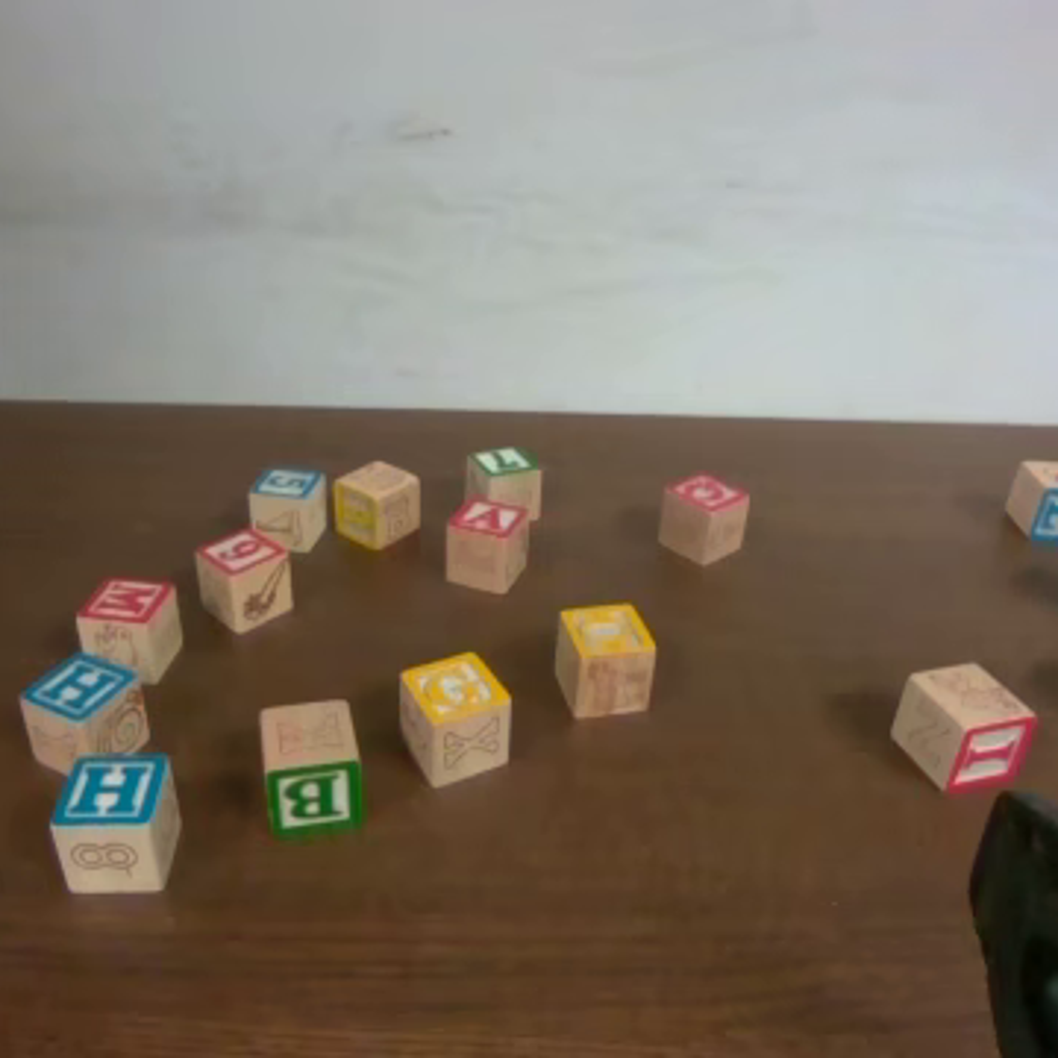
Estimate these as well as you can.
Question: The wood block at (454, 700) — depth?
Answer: Maybe 13.0 in.

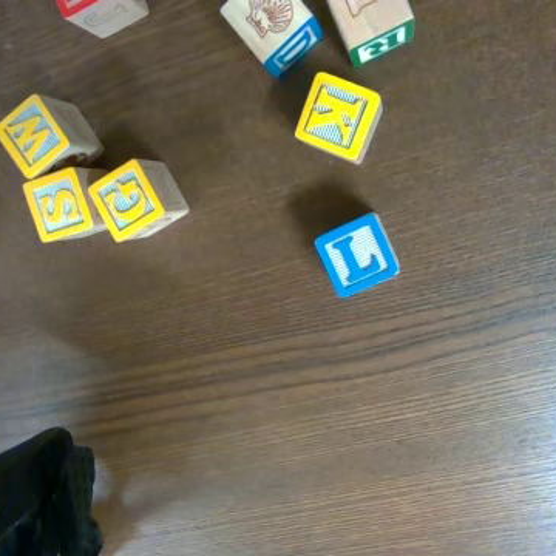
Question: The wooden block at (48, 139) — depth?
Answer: Maybe 9.5 in.

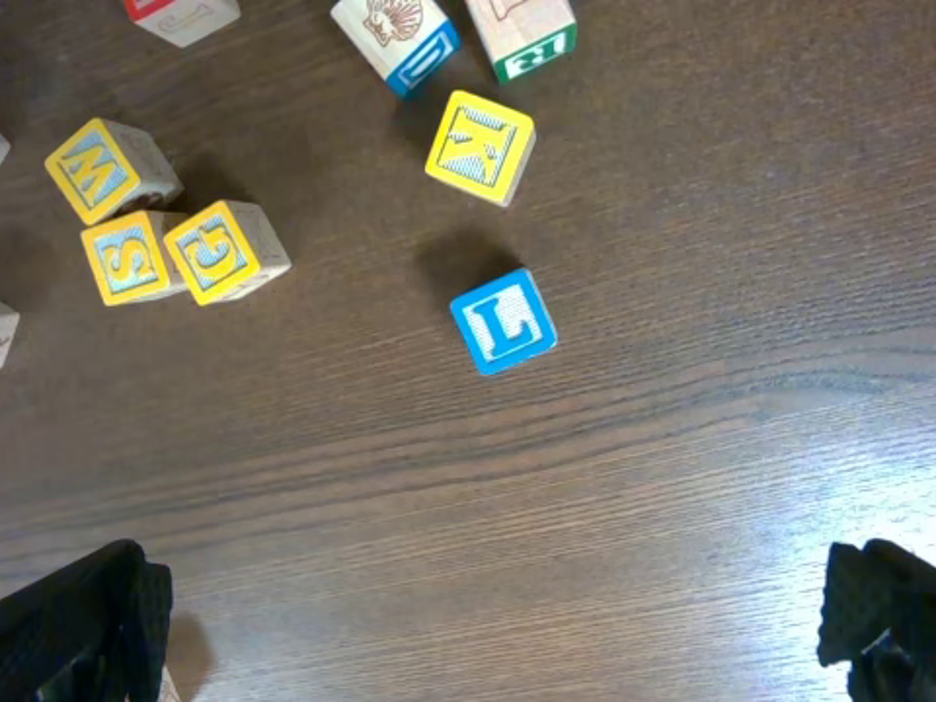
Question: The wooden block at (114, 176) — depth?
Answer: Maybe 9.4 in.

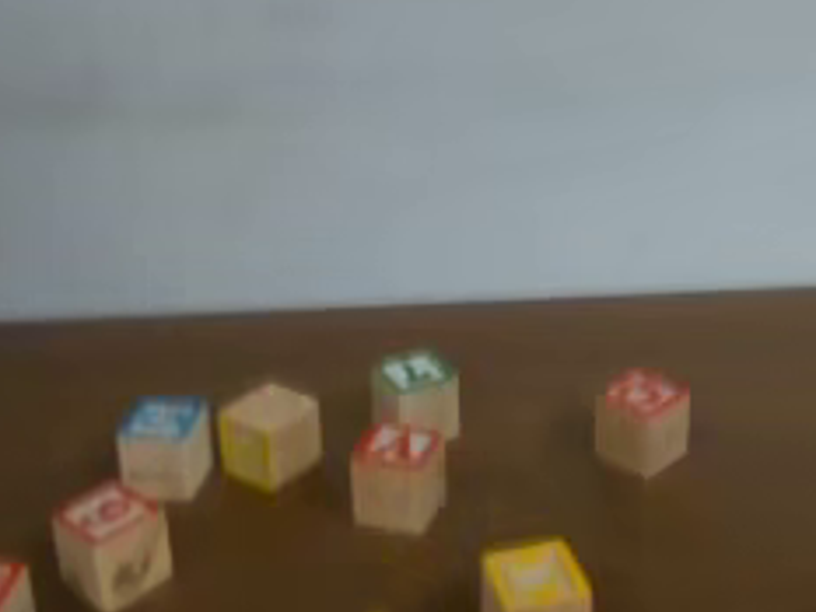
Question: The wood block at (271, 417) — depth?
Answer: Maybe 19.0 in.

